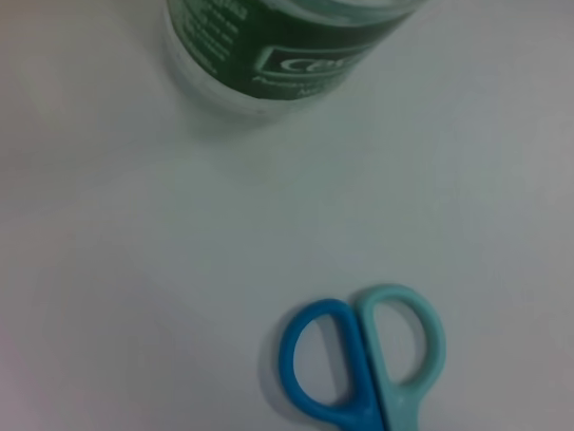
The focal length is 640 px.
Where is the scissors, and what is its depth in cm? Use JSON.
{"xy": [382, 407], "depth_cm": 19.4}
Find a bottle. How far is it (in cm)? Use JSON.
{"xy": [274, 11], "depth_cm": 12.5}
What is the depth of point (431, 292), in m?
0.207
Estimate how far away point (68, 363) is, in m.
0.182
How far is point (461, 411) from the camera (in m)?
0.204
